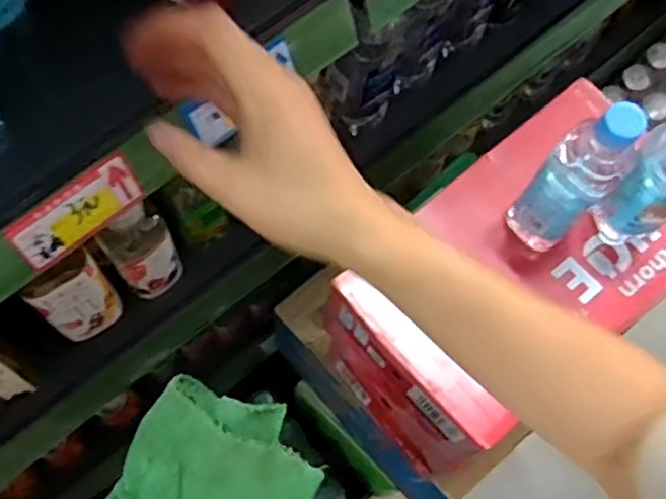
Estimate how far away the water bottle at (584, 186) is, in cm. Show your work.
Endpoints: (637, 105), (523, 245)
Actual size ≈ 15.8 cm
Size in the image = √((637 - 523)² + (245 - 105)²) = 181 px
Focal length ≈ 670 px
Depth = focal length × actual size / size in the image = 670 × 15.8 / 181 = 58.5 cm
